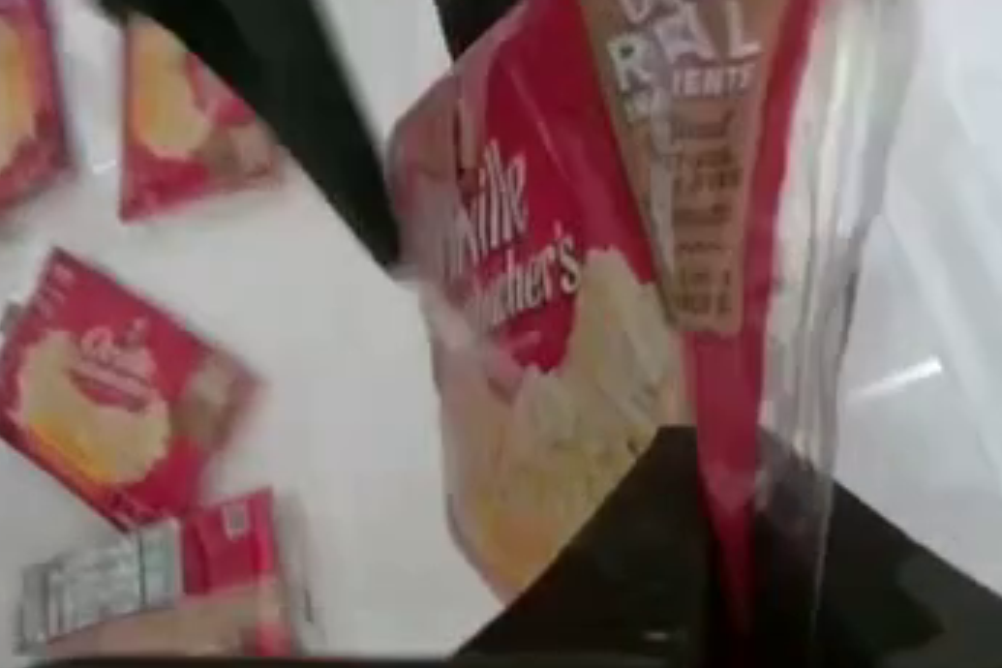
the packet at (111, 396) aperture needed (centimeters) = 10.2
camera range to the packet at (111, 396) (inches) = 19.2
